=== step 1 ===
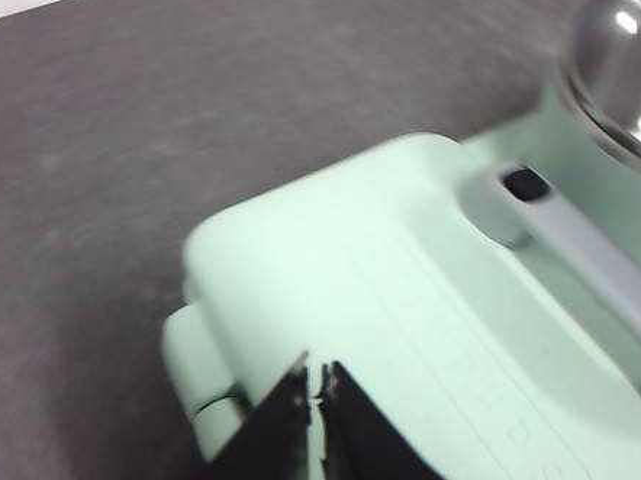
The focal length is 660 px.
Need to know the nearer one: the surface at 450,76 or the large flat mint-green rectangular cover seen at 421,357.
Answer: The large flat mint-green rectangular cover seen at 421,357
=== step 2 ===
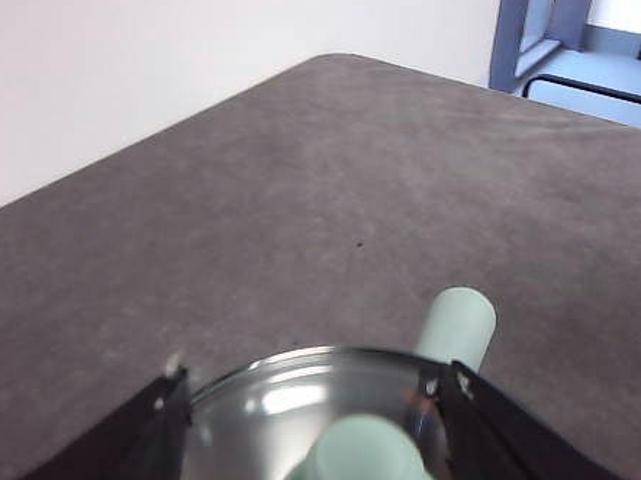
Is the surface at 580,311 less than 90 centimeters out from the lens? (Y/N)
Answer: Y
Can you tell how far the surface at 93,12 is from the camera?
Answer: 59.9 centimeters
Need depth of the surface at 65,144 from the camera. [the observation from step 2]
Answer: 62.4 centimeters
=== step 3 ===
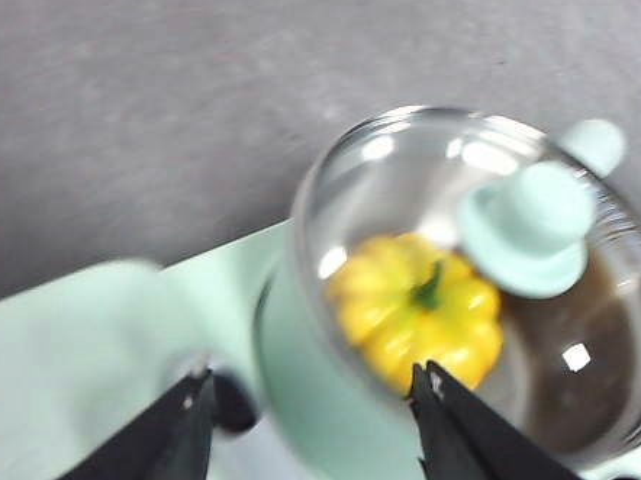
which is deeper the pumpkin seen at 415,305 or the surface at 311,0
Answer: The surface at 311,0
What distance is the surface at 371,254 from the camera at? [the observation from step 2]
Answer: 54.2 centimeters
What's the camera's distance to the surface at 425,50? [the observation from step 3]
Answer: 55.7 centimeters
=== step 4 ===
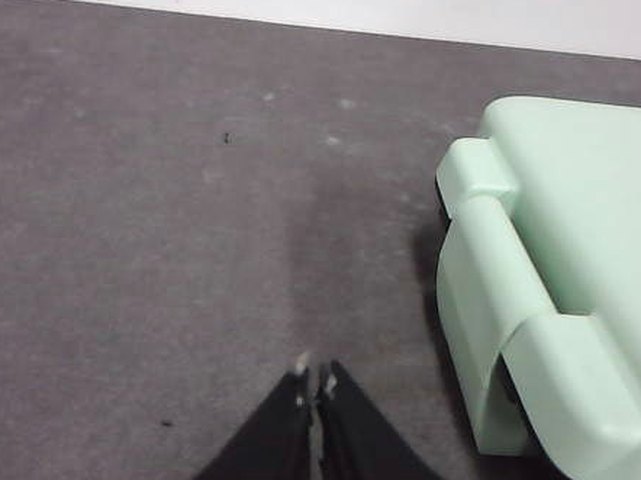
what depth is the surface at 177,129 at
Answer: 45.6 centimeters
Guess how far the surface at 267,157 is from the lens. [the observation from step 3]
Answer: 44.8 centimeters
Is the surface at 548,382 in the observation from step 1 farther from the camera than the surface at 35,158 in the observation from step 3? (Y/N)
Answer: N
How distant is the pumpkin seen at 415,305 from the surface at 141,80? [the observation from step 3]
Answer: 28.3 centimeters
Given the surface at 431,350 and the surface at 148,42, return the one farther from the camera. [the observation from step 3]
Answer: The surface at 148,42
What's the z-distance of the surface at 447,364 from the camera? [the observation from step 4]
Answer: 29.8 centimeters
